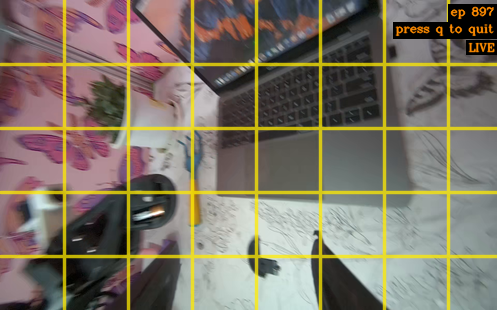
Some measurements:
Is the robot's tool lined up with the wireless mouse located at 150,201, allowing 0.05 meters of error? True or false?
False.
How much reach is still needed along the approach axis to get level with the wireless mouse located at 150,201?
0.094 meters.
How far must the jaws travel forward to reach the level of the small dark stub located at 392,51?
0.167 meters.
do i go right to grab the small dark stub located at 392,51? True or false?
True.
